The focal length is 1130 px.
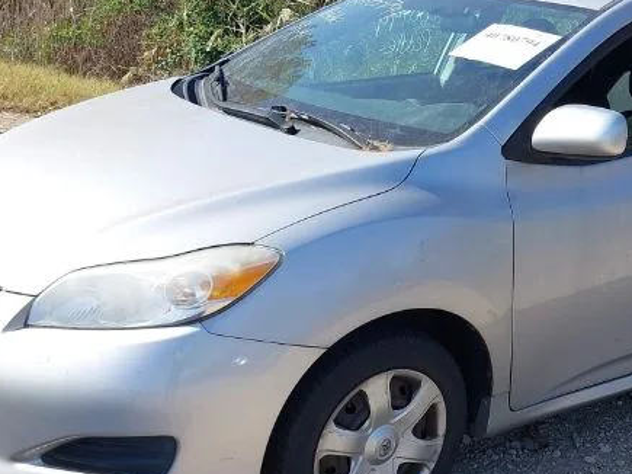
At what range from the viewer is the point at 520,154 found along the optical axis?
11.9 feet

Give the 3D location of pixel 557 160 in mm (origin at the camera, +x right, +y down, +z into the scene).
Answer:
(791, -252, 3676)

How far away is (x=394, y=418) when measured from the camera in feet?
11.2

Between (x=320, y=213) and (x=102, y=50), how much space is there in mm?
9677

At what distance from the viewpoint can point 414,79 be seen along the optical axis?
406cm

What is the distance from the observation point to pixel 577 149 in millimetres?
3548

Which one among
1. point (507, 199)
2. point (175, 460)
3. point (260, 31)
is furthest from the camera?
point (260, 31)

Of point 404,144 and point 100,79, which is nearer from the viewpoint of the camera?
point 404,144

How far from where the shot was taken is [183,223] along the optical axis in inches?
126

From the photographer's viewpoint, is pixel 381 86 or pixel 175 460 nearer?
pixel 175 460

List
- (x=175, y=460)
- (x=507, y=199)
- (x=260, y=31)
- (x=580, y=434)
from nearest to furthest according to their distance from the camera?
(x=175, y=460) → (x=507, y=199) → (x=580, y=434) → (x=260, y=31)

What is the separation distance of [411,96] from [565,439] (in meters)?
1.44

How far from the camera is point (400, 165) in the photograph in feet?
11.4

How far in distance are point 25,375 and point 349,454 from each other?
37.5 inches

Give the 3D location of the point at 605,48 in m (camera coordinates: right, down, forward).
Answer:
(1.01, -0.66, 3.91)

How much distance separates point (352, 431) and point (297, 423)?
0.82 ft

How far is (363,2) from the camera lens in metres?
4.76

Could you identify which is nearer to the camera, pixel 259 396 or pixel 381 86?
pixel 259 396

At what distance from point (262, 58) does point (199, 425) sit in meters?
2.05

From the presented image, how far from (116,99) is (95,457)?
1799mm

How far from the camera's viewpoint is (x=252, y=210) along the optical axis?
323cm

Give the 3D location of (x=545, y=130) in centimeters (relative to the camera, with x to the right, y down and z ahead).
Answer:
(74, -34, 360)

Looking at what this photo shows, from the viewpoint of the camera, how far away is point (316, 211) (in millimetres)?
3252
